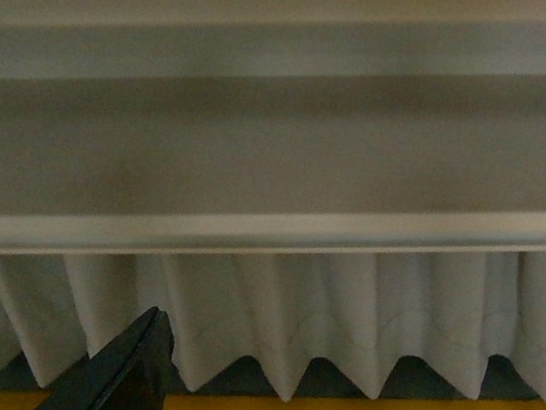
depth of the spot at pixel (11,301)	31 inches
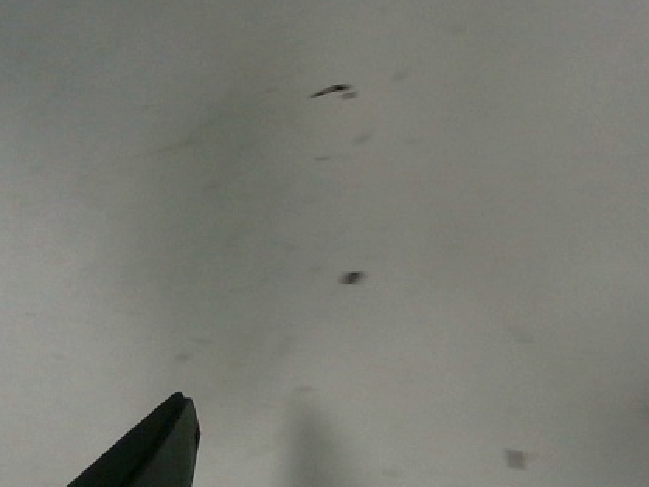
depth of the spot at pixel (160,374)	5 inches
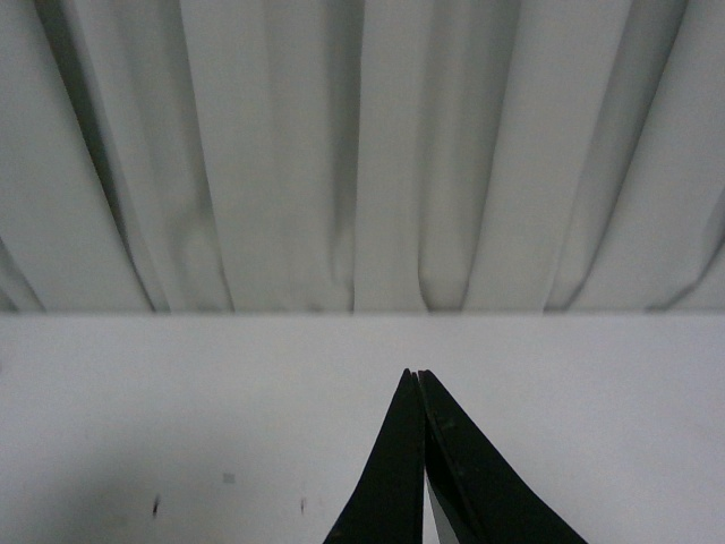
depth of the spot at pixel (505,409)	17 inches
